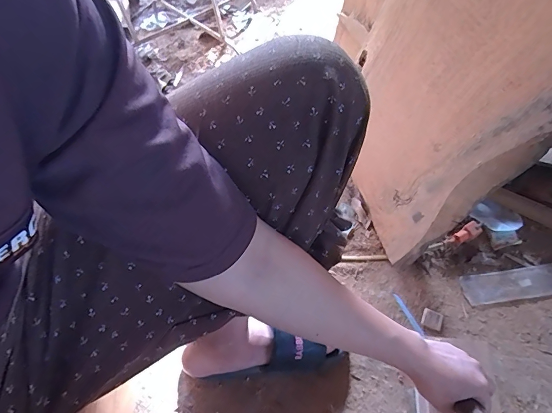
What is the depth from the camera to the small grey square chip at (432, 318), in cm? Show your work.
Opposite edges: (421, 317), (442, 323)
Real span across the view ≈ 3.7 cm
Span in the image = √((442 - 421)² + (323 - 317)²) = 22 px
Focal length ≈ 380 px
Distance from the camera = focal length · real span / span in the image = 380 · 3.7 / 22 = 63.9 cm
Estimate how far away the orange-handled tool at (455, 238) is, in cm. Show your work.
Opposite edges: (427, 250), (476, 221)
Real span across the view ≈ 10.6 cm
Span in the image = √((476 - 427)² + (250 - 221)²) = 57 px
Distance from the camera = focal length · real span / span in the image = 380 · 10.6 / 57 = 70.7 cm
